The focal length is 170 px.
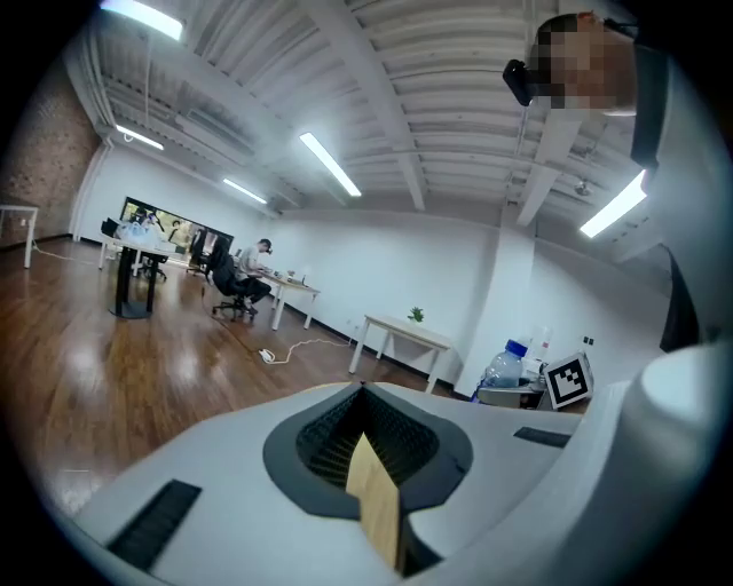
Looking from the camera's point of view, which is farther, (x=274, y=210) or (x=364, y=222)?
(x=274, y=210)

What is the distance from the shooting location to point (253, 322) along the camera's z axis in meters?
2.586

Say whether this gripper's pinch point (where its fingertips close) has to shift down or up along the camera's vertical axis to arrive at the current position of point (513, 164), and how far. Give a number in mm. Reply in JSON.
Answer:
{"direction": "up", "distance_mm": 1658}

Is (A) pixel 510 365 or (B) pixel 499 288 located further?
(B) pixel 499 288

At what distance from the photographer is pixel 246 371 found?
1361 millimetres

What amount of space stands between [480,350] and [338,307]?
278.3 centimetres

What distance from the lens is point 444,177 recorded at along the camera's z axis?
2320 millimetres

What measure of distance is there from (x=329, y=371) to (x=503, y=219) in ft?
10.967

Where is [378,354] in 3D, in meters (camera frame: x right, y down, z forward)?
(0.142, 1.093, 3.060)

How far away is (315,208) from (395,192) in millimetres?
2366

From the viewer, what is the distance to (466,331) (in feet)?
8.265

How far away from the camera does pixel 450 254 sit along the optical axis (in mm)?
2745

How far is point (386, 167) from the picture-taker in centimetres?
254.3

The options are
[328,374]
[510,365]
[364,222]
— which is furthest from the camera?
[364,222]

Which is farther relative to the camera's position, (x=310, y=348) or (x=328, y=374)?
(x=310, y=348)

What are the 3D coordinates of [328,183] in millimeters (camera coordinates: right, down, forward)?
(-876, -2279, 3186)

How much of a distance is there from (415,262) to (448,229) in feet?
2.726

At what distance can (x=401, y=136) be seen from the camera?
61.10 inches

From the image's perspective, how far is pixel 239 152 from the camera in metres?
2.330

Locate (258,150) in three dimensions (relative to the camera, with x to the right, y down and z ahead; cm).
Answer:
(-242.7, -311.2, 273.5)

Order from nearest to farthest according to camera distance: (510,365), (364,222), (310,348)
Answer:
1. (510,365)
2. (310,348)
3. (364,222)

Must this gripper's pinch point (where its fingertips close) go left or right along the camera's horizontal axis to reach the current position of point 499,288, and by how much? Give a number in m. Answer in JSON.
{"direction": "right", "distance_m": 1.861}

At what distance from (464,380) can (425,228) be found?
2635 millimetres

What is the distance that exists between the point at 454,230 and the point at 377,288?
5.718 feet

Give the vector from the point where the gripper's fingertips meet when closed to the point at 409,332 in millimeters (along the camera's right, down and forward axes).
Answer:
(403, 356, 1694)

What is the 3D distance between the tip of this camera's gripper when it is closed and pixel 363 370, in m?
2.484

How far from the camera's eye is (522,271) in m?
2.054
